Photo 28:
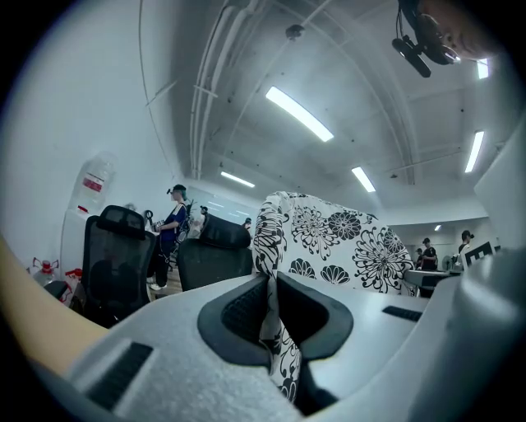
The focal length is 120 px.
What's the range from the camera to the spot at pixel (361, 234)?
Roughly 24.1cm.
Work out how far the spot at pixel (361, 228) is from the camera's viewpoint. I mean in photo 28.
Roughly 24.9cm.
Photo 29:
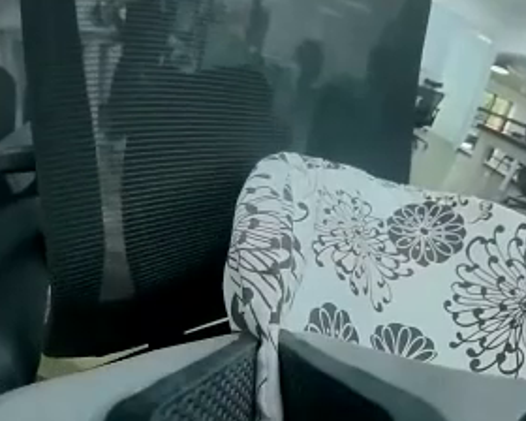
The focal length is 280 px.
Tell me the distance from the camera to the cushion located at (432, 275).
Roughly 19.7cm.
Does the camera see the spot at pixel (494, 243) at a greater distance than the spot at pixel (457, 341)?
Yes.
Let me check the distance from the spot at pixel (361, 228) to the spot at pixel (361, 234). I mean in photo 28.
Roughly 1.6cm.
